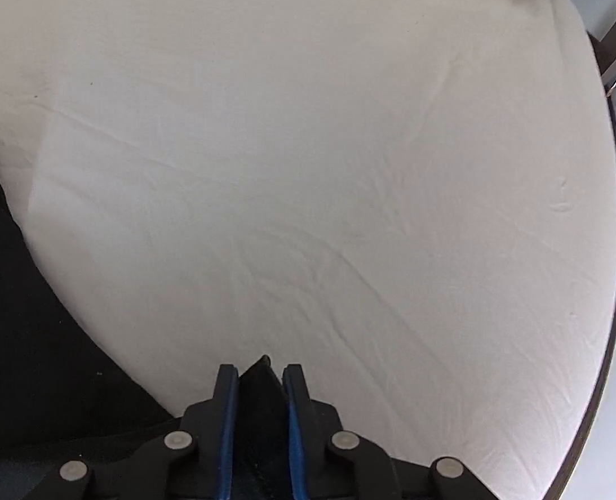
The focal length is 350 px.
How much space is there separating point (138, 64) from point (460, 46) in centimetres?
30.3

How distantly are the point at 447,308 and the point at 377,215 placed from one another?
0.213ft

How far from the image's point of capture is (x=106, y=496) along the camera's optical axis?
50 millimetres

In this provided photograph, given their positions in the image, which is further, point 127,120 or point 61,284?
point 127,120

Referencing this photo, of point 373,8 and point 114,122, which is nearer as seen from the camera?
point 114,122

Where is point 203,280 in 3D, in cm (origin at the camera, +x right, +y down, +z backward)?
(-5.3, 1.5, -17.1)

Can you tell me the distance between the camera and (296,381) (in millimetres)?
105

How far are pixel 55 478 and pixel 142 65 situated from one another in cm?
28.6

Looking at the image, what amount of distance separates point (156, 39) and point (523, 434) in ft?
1.332

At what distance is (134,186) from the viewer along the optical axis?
0.188 metres

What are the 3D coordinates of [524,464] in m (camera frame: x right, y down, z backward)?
(0.139, 0.122, -0.149)

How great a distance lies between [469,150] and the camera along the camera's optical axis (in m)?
0.224

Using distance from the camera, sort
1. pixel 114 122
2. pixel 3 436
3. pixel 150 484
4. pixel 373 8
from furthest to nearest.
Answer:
pixel 373 8
pixel 114 122
pixel 3 436
pixel 150 484

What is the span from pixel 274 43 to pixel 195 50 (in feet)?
0.212

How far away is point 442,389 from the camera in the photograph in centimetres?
16.2

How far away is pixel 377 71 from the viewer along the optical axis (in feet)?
0.807

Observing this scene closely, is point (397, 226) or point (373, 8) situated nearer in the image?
point (397, 226)

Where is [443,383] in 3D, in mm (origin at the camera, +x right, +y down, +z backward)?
(74, 68, -163)

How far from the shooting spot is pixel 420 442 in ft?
0.494

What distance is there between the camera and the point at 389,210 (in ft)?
0.644

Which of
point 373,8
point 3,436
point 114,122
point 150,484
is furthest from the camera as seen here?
point 373,8

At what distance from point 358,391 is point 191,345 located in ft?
0.280

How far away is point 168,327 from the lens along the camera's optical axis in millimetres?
160
